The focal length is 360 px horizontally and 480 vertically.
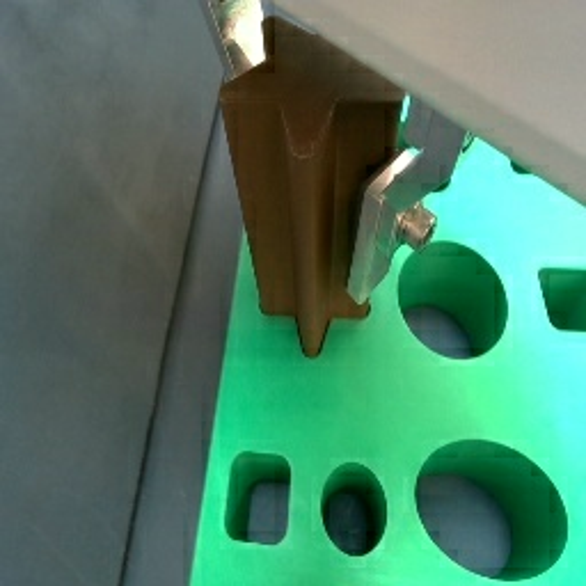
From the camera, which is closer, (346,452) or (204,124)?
(346,452)

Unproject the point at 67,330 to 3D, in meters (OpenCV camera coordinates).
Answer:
(-0.119, 0.014, 0.194)

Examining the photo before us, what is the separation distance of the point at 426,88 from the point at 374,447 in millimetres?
118

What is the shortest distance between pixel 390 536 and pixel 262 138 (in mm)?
120

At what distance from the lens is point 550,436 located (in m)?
0.15

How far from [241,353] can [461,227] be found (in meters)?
0.13

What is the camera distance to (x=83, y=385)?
0.632ft

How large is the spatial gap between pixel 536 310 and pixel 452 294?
0.05 m

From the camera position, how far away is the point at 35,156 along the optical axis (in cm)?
20.5

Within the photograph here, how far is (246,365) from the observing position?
0.17m

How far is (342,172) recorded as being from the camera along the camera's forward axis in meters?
0.12

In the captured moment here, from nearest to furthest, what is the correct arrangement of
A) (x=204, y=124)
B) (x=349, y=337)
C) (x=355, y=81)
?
(x=355, y=81) → (x=349, y=337) → (x=204, y=124)

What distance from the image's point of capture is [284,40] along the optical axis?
11.4 centimetres

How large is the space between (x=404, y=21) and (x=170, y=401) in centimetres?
20.5

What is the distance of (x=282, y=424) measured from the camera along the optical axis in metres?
0.16

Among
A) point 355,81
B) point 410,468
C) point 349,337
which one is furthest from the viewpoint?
point 349,337

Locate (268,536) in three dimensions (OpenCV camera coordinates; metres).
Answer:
(-0.009, 0.090, 0.177)

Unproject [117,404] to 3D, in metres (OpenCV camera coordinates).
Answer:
(-0.096, 0.046, 0.203)

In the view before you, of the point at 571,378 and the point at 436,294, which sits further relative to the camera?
the point at 436,294

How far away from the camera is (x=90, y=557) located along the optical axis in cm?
17.5

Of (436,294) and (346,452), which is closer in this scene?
(346,452)

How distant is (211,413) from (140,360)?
50 millimetres

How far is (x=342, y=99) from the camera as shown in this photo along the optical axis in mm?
103
